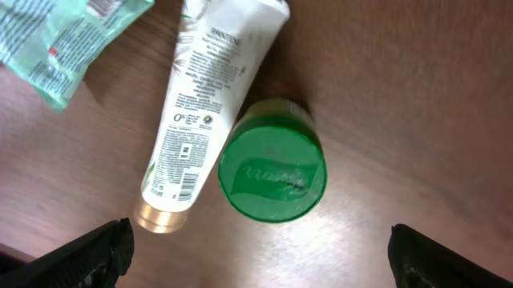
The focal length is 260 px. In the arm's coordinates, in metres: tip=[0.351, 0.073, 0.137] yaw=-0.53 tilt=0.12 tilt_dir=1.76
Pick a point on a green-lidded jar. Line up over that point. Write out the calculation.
Green-lidded jar: pixel (273, 174)
Where the gripper would land: (262, 166)
Gap right in the picture ≈ 0.007 m
Gap up in the picture ≈ -0.005 m
Picture right, in the arm's axes = (cos(yaw), sin(yaw)) = (cos(-0.53), sin(-0.53)) = (0.863, -0.506)
Picture up, in the arm's axes = (-sin(yaw), cos(yaw)) = (0.506, 0.863)
Move = gap right × picture right + gap up × picture up = 0.007 × (0.863, -0.506) + (-0.005) × (0.506, 0.863) = (0.004, -0.008) m
New position = tip + move = (0.351, 0.073) + (0.004, -0.008) = (0.355, 0.065) m
Distance to move = √(0.004² + (-0.008)²) = 0.009 m
Lined up before moving (within 0.02 m)? 0.009 < 0.02, so yes
